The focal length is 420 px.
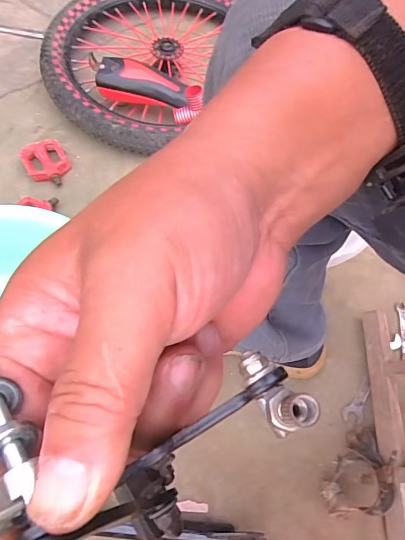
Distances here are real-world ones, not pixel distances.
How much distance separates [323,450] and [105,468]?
55.6 cm

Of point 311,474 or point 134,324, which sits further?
point 311,474

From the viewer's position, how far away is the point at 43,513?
0.318ft

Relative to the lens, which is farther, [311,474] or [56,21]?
[56,21]

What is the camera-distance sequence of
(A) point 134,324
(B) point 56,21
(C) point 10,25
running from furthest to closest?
(C) point 10,25, (B) point 56,21, (A) point 134,324

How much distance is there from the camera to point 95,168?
0.78 meters

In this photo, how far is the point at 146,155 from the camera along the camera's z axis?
79.2cm

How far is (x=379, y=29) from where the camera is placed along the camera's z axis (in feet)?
0.52

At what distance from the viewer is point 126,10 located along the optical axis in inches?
37.75

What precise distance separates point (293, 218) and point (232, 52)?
6.34 inches

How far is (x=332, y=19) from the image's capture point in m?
0.16

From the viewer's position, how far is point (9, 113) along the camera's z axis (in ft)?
2.71

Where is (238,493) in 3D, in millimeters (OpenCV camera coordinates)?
(47, 292, 553)

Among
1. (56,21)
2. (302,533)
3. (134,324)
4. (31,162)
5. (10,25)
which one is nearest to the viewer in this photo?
(134,324)

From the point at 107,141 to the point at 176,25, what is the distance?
42.0 centimetres

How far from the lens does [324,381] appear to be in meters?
0.62

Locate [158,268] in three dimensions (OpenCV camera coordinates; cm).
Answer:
(-1.1, 0.0, 10.7)

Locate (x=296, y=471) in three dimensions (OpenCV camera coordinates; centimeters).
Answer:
(12.6, 27.2, 57.0)

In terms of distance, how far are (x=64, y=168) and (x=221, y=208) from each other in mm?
705

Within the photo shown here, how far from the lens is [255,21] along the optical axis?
0.25m

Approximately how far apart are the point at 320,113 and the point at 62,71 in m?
0.79

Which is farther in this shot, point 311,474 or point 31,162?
point 31,162

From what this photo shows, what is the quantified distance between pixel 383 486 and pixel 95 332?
0.56 metres
